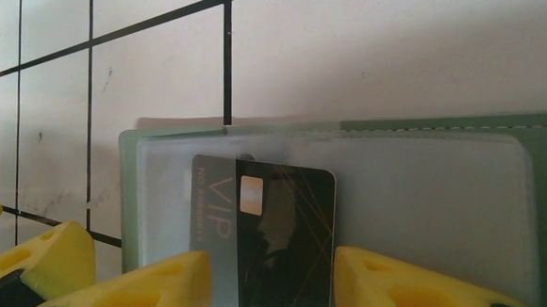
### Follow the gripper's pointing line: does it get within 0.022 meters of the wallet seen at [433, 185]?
nope

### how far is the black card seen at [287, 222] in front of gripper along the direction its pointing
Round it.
2 centimeters

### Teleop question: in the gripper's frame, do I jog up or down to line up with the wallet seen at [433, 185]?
up

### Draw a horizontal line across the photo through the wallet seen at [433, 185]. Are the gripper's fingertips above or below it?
below

